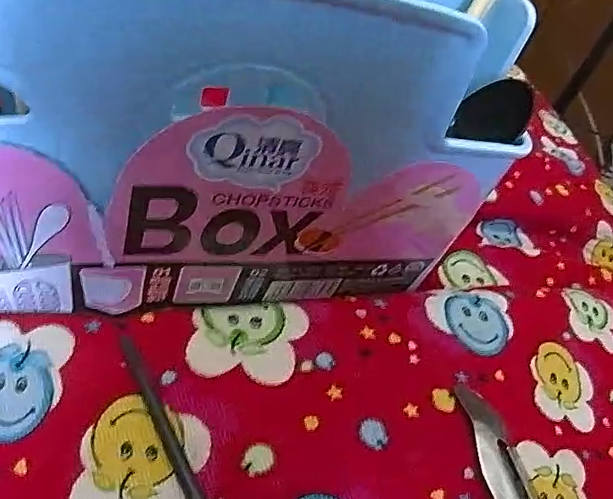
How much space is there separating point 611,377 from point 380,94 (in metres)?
0.17

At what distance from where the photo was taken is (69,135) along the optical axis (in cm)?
10.2

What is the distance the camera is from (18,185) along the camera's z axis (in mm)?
107

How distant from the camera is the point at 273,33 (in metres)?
0.10

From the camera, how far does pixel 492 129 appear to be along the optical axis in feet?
0.53

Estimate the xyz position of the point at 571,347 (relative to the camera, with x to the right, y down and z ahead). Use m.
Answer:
(0.113, 0.035, 0.200)

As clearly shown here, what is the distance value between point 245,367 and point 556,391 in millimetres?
123

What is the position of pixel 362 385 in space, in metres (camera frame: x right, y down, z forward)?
(0.018, 0.041, 0.158)

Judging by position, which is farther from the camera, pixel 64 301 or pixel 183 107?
pixel 64 301

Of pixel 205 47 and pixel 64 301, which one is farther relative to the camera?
pixel 64 301

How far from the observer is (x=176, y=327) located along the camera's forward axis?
6.03 inches

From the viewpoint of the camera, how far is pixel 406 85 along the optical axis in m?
0.12

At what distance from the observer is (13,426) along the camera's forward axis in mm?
117

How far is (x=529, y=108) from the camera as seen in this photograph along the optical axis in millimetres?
155

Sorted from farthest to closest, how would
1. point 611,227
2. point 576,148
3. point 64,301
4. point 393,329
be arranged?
1. point 576,148
2. point 611,227
3. point 393,329
4. point 64,301

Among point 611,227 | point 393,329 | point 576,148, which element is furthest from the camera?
point 576,148

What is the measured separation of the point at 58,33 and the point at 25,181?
0.04 metres

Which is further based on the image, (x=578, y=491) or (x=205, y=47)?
(x=578, y=491)

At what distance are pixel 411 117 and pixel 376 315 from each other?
3.05 inches

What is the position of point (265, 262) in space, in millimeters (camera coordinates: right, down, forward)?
(-12, 4, 155)

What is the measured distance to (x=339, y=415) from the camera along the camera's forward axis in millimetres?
149

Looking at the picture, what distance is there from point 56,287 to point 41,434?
4.3cm

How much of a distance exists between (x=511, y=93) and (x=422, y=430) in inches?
4.42
